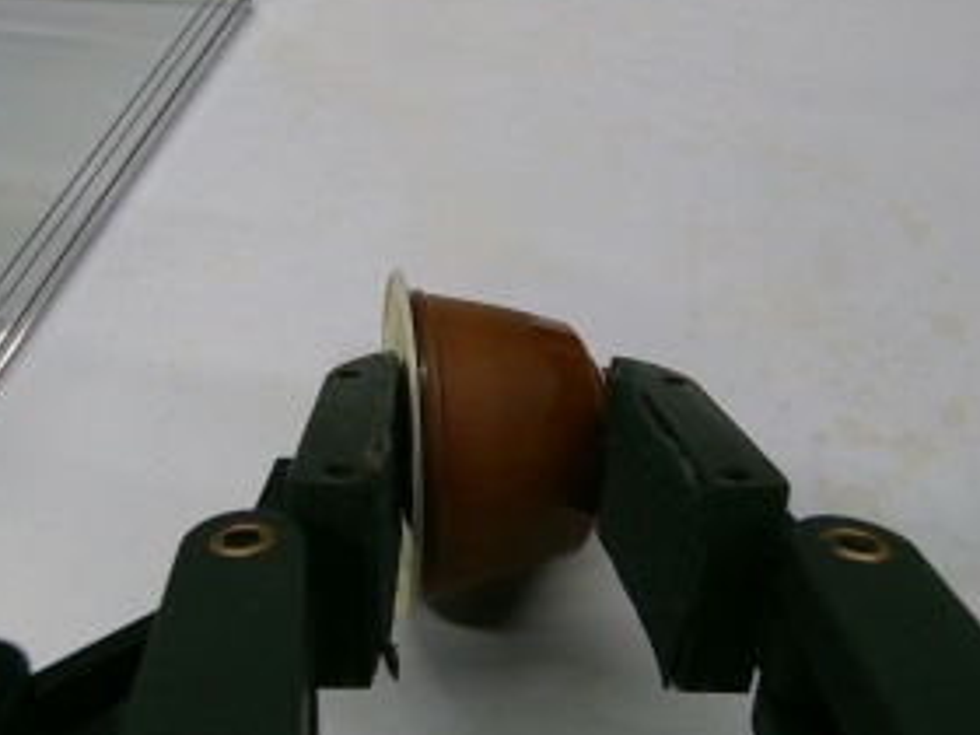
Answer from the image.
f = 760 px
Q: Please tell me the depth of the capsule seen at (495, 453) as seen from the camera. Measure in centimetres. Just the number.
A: 9.4
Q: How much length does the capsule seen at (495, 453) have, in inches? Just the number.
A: 1.5
